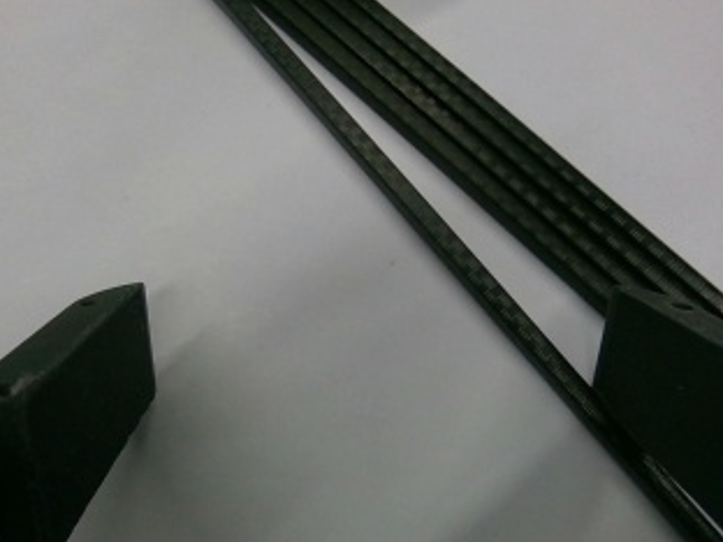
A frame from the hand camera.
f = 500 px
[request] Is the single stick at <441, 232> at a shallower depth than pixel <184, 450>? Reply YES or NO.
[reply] NO
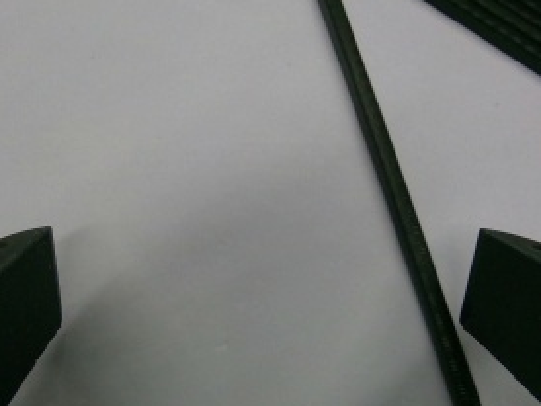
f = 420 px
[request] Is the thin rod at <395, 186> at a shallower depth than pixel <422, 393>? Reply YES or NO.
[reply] NO
